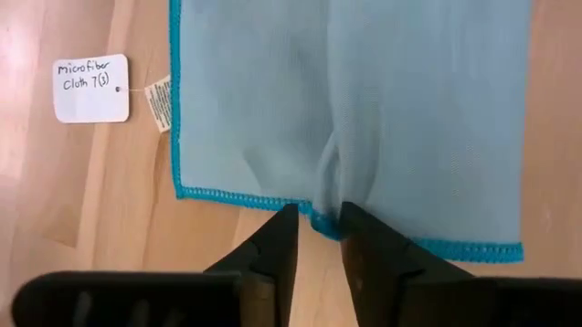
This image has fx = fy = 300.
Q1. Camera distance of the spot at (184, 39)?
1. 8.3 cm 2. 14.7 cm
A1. 2. 14.7 cm

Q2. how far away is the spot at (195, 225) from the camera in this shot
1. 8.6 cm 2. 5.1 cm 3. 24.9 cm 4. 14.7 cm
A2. 4. 14.7 cm

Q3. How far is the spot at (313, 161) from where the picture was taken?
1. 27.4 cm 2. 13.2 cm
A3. 2. 13.2 cm

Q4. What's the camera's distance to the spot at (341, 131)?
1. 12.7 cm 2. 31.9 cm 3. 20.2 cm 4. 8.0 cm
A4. 1. 12.7 cm

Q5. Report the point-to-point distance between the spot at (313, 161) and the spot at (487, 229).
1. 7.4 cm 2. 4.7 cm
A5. 1. 7.4 cm

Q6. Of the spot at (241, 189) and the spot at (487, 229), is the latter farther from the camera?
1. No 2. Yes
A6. 1. No

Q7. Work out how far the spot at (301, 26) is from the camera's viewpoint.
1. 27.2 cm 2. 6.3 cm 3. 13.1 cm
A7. 3. 13.1 cm

